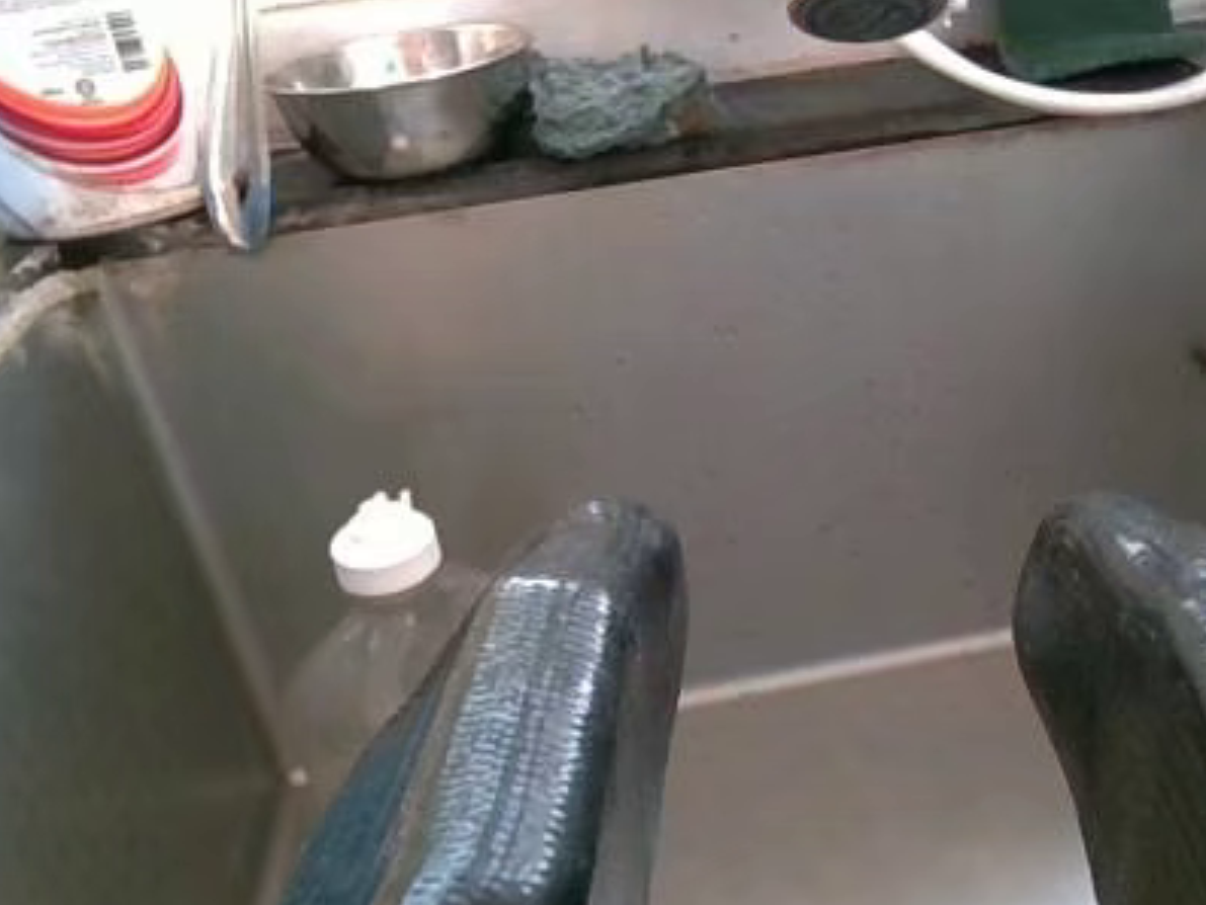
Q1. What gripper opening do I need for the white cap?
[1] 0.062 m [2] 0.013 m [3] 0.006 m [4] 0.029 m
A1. [4]

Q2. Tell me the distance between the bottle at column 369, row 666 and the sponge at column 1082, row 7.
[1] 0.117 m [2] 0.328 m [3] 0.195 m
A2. [2]

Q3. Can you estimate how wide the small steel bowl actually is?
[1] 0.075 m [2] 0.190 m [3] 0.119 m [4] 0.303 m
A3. [1]

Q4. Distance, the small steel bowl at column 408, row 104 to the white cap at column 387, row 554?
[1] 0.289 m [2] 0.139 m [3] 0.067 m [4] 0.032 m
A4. [2]

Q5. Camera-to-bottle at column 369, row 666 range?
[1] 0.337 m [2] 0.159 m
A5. [1]

